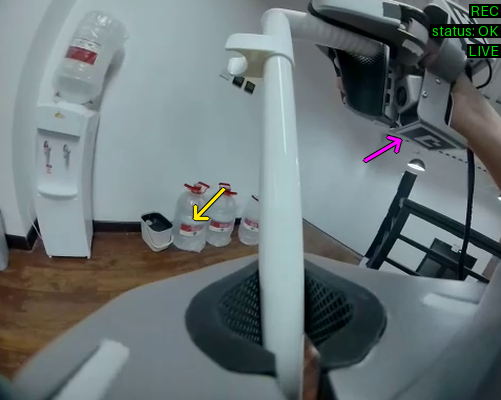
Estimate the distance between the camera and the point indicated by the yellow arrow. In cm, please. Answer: 119.2 cm.
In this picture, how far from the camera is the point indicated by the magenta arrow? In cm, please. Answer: 383.2 cm.
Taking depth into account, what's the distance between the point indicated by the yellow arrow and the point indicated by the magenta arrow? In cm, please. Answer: 660.1 cm.
